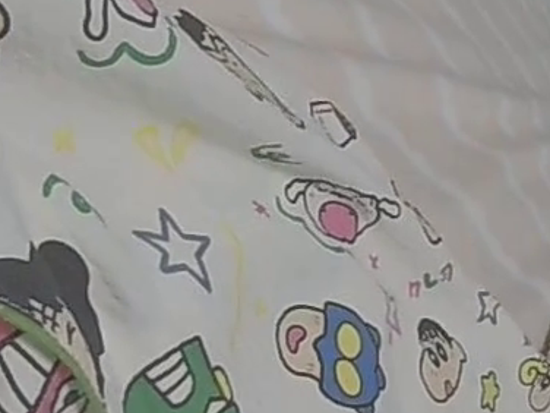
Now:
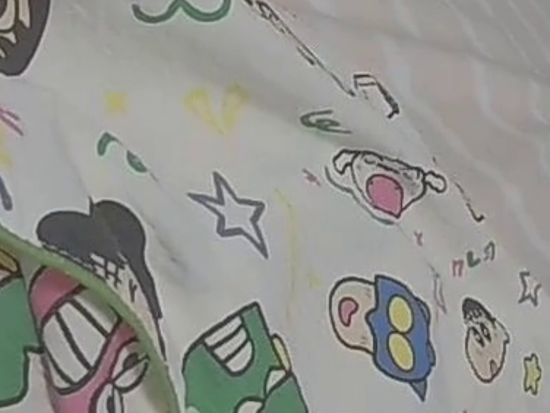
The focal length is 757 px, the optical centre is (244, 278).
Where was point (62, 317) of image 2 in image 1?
[3, 358]
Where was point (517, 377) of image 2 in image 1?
[473, 395]
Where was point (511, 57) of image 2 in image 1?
[481, 71]
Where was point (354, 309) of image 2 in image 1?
[302, 336]
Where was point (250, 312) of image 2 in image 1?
[192, 346]
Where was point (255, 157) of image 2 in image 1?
[202, 191]
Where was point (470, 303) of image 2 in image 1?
[426, 324]
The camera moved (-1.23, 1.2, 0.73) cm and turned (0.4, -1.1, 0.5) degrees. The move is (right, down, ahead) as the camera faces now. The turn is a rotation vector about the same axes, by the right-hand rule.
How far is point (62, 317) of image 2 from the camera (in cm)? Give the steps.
In image 1: (3, 358)
Lens distortion: too large to triangulate
Depth by eye ≈ 16.5 cm
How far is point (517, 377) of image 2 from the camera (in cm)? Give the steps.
In image 1: (473, 395)
Lens distortion: too large to triangulate
Depth by eye ≈ 36.6 cm
